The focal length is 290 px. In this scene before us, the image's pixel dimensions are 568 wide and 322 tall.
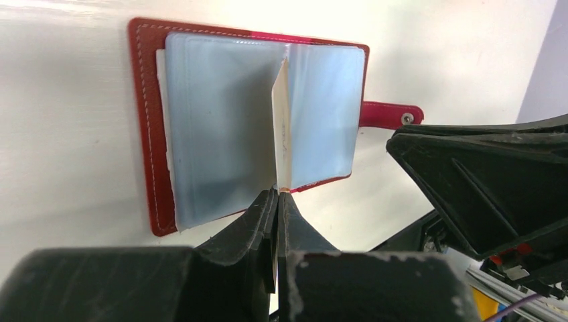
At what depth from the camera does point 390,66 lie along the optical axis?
24.5cm

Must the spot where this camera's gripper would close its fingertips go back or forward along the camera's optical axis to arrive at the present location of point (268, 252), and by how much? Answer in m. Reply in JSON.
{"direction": "back", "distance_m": 0.055}

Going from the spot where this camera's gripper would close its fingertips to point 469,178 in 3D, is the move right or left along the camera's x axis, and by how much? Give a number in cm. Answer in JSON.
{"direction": "right", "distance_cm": 10.4}

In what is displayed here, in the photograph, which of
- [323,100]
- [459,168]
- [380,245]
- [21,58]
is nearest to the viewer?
[21,58]

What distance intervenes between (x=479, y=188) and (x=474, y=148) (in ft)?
0.074

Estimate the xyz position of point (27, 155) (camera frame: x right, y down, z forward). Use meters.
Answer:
(-0.100, -0.003, 0.110)

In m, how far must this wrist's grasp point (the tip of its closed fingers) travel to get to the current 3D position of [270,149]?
0.041

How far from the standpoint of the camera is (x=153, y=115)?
134mm

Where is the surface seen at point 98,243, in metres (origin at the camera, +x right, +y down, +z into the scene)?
(-0.090, 0.037, 0.137)

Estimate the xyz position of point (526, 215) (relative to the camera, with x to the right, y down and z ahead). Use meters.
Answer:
(0.124, 0.027, 0.149)

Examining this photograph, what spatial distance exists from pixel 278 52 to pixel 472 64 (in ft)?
1.012

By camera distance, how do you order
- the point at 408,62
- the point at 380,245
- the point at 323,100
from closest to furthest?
the point at 323,100 → the point at 408,62 → the point at 380,245

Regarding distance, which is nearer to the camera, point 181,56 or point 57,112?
point 57,112

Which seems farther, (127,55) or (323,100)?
(323,100)

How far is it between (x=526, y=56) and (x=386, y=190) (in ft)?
1.370

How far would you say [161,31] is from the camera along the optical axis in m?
0.126

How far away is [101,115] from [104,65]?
2.0cm

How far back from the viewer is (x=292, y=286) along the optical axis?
3.1cm

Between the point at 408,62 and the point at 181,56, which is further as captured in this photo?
the point at 408,62

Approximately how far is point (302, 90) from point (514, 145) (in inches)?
4.61

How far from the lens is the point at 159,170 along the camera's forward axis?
144 mm

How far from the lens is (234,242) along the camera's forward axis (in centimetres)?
8.1

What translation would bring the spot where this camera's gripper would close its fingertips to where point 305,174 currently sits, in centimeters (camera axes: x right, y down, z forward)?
(1.7, -1.0, 5.1)

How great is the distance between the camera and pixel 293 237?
0.086 meters

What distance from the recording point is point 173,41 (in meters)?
0.129

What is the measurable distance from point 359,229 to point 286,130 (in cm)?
18.4

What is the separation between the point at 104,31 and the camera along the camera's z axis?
0.114m
